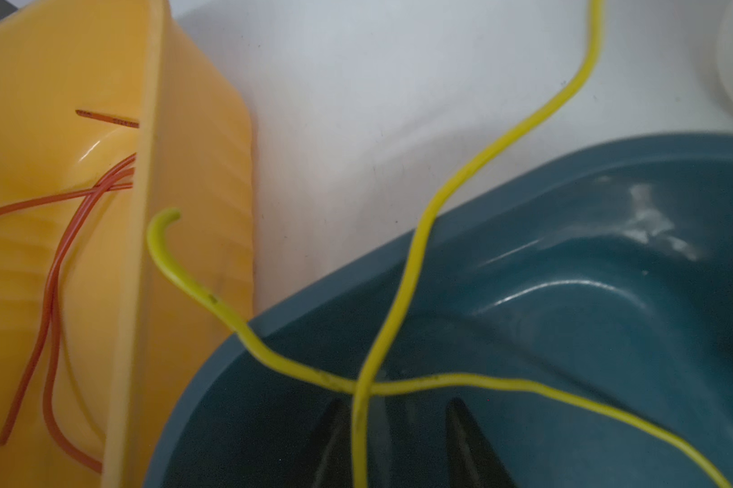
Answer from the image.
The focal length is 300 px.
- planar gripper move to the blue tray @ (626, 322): right by 88 mm and up by 14 mm
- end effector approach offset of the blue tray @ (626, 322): 24 mm
